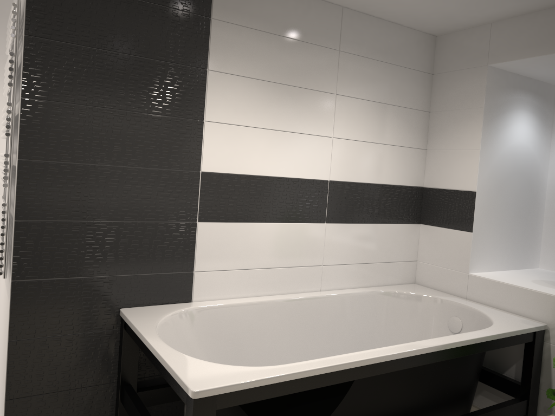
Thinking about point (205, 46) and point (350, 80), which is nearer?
point (205, 46)

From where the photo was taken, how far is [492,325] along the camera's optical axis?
2655mm

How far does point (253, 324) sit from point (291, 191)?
825mm

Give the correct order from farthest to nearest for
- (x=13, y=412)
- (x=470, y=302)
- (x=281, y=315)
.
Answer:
(x=470, y=302)
(x=281, y=315)
(x=13, y=412)

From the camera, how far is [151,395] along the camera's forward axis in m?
2.53

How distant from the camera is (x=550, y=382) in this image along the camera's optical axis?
9.04ft

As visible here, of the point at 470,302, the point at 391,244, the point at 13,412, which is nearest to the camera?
the point at 13,412

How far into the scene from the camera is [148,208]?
2.51 metres

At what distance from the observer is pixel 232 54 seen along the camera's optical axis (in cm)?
270

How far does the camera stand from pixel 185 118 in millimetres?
2592

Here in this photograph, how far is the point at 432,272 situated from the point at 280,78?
180 centimetres

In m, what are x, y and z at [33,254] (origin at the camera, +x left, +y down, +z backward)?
(1.14, 0.29, -2.24)

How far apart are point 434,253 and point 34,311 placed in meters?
2.60

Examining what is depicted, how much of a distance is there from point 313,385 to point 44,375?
1.33m

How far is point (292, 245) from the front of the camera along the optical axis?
119 inches

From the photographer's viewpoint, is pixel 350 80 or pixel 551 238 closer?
pixel 350 80

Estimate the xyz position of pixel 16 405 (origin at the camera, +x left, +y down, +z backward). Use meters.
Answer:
(1.22, 1.00, -2.25)

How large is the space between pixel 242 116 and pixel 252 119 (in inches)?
2.8

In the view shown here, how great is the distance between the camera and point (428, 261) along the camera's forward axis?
11.6 feet

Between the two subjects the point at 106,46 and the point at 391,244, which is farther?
the point at 391,244

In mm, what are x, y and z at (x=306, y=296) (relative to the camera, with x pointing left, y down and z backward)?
(-181, 649, -3003)

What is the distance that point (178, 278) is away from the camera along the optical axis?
263 centimetres

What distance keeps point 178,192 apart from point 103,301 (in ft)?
2.21
